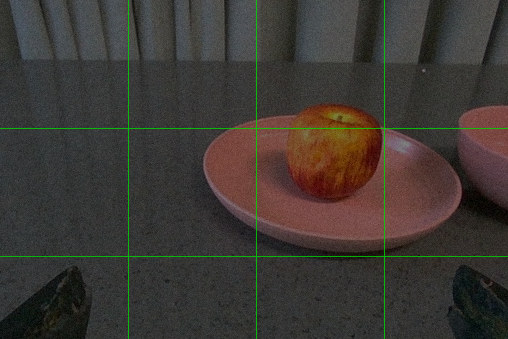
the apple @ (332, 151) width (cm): 6.7
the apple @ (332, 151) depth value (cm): 30.1
